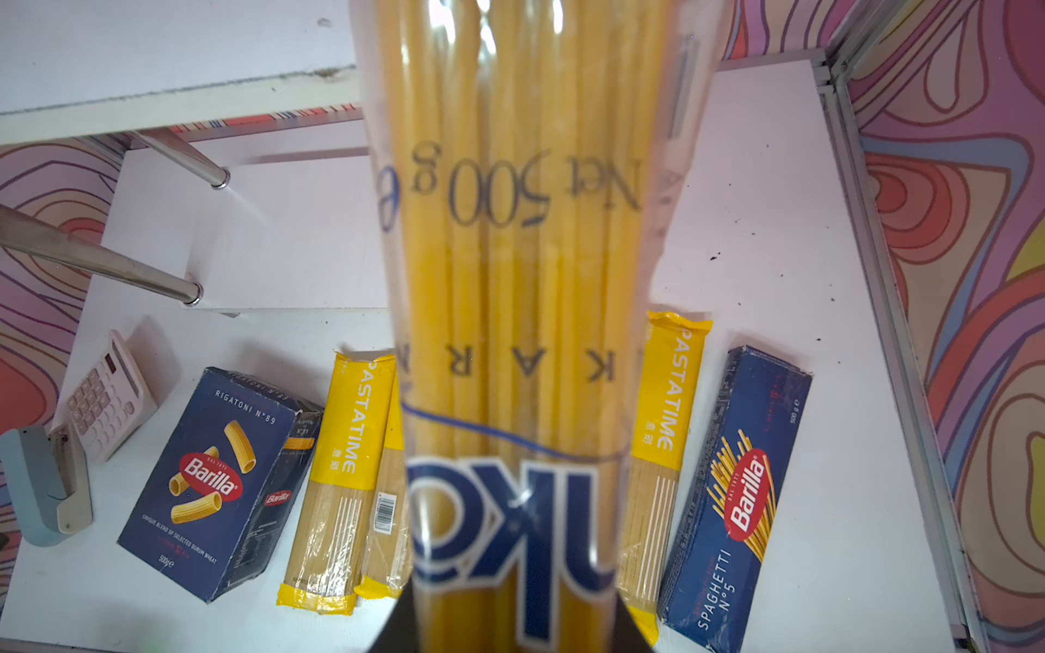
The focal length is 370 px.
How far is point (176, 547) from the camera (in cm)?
39.7
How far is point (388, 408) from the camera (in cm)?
45.1
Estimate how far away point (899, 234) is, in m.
0.439
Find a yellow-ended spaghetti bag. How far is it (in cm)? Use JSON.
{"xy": [321, 579], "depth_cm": 40.9}
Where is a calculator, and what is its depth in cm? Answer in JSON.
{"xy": [110, 404], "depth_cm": 51.1}
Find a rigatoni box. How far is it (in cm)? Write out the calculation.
Position in the image: (212, 509)
Endpoints: (161, 453), (287, 516)
Span in pixels = √((287 - 161)² + (516 - 453)²) = 141 px
Physical span ≈ 15.6 cm
Distance = focal length · physical span / span in pixels = 370 · 15.6 / 141 = 40.9 cm
